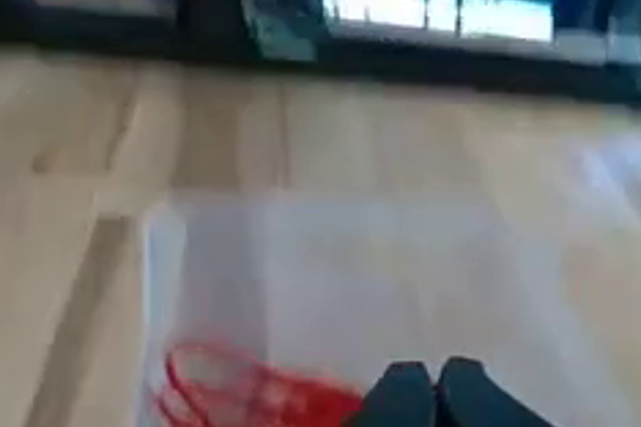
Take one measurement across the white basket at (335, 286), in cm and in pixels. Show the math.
True size ≈ 20.5 cm
Opposite edges: (145, 304), (601, 364)
Size in pixels = √((601 − 145)² + (364 − 304)²) = 460 px
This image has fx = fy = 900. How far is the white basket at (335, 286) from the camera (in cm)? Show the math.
Depth = focal length × true size / size in pixels = 900 × 20.5 / 460 = 40.1 cm
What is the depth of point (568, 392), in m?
0.379
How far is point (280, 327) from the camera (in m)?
0.391
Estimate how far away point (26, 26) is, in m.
0.638
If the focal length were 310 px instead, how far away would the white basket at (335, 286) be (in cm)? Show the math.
Depth = focal length × true size / size in pixels = 310 × 20.5 / 460 = 13.8 cm
